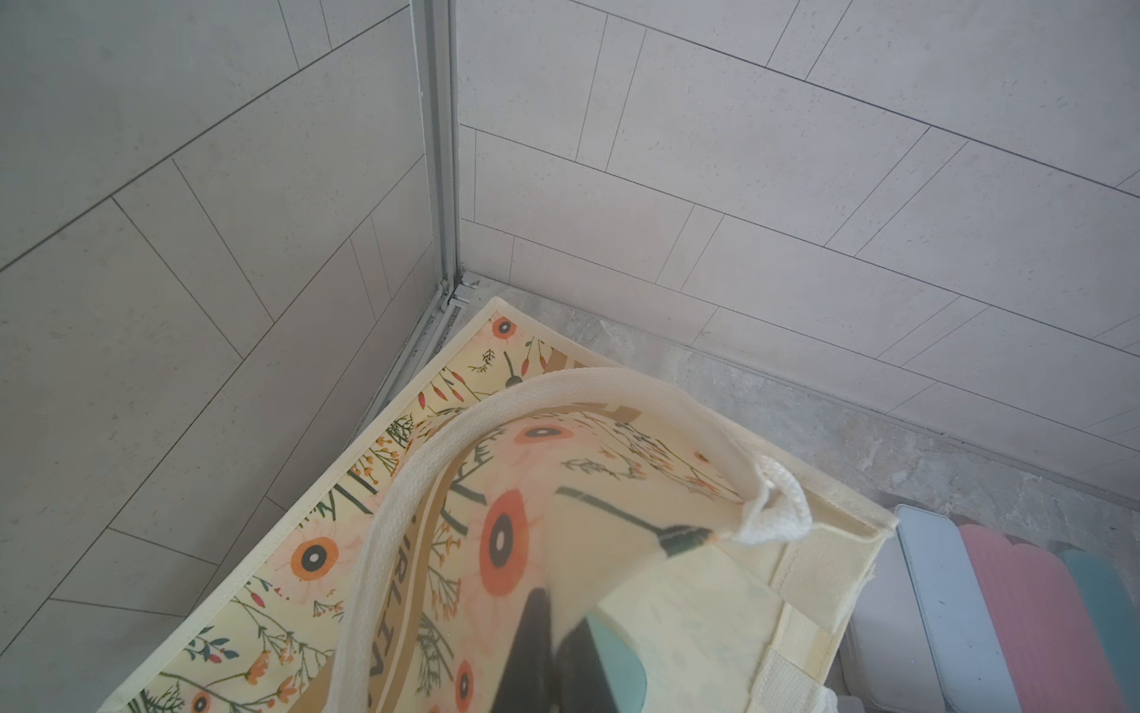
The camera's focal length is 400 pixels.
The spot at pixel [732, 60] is 32.1 cm above the floor.
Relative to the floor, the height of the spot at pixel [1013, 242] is 26.3 cm.
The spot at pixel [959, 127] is 33.0 cm above the floor.
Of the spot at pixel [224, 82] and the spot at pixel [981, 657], the spot at pixel [224, 82] is higher.
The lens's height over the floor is 40.4 cm.
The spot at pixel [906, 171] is 28.8 cm above the floor.
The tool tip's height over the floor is 30.0 cm.
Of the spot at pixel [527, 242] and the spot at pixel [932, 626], the spot at pixel [932, 626] is lower.
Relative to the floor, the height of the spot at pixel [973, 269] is 22.7 cm.
